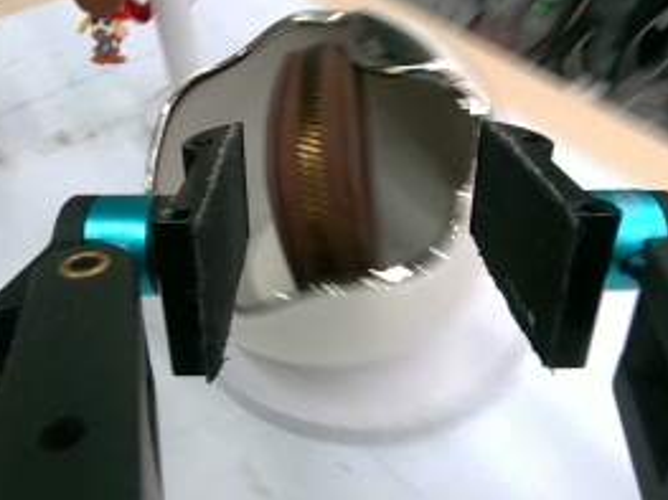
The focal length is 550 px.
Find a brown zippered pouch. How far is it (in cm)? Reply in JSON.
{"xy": [326, 166], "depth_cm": 15.1}
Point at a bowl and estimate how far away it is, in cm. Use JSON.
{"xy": [199, 115], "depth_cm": 21.8}
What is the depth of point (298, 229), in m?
0.153
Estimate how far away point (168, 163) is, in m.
0.210
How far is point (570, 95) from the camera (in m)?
0.355
